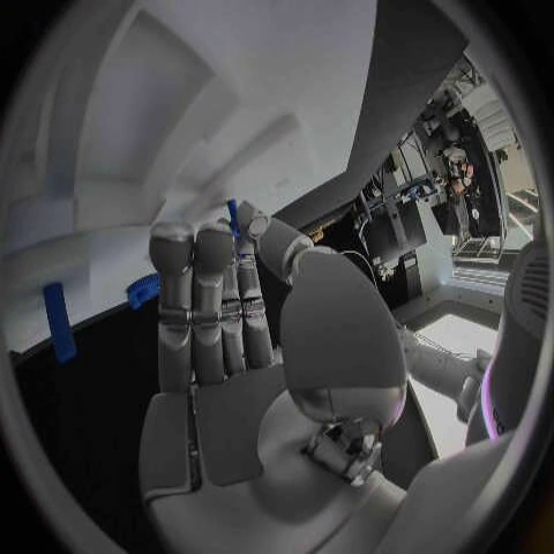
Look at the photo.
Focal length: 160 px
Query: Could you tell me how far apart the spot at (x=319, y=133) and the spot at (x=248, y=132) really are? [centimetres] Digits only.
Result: 5.8
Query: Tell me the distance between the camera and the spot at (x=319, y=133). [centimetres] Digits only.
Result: 9.4
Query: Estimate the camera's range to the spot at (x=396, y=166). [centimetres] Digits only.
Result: 86.2
